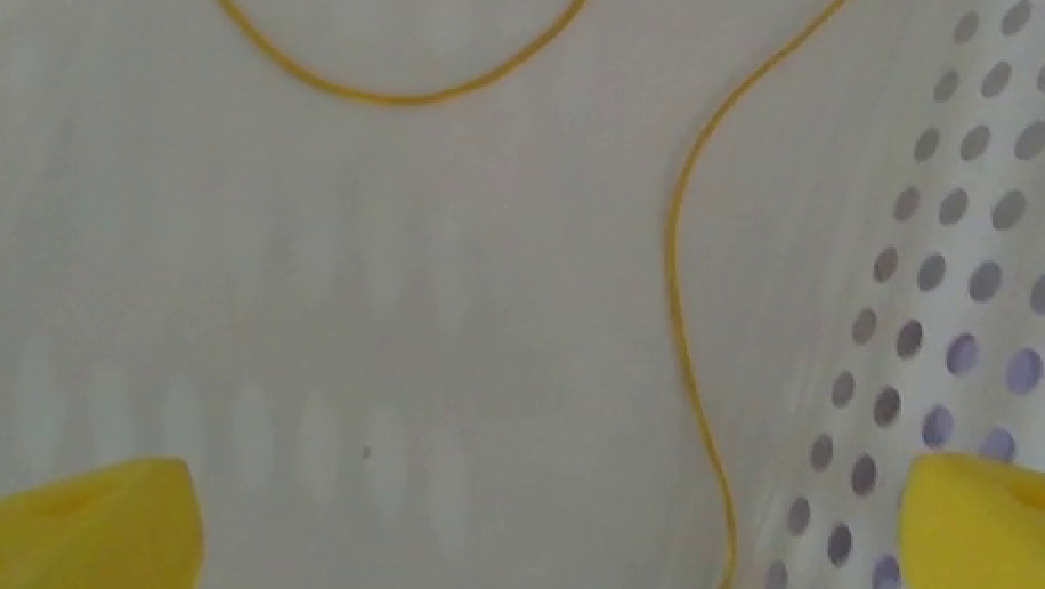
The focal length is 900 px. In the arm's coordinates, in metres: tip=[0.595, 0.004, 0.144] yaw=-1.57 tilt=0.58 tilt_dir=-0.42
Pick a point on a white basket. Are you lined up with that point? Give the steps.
White basket: at (115, 243)
Spot straight below the gripper: (417, 357)
Offset right in the picture ≈ -0.064 m
Offset up in the picture ≈ 0.026 m
Picture right, in the arm's axes = (cos(yaw), sin(yaw)) = (cos(-1.57), sin(-1.57)) = (0.001, -1.000)
Picture up, in the arm's axes = (-sin(yaw), cos(yaw)) = (1.000, 0.001)
Move = offset right × picture right + offset up × picture up = -0.064 × (0.001, -1.000) + 0.026 × (1.000, 0.001) = (0.026, 0.064) m
New position = tip + move = (0.595, 0.004) + (0.026, 0.064) = (0.621, 0.068) m
Distance to move = √(0.026² + 0.064²) = 0.069 m
Lined up (within 0.02 m)? 0.069 ≥ 0.02, so no
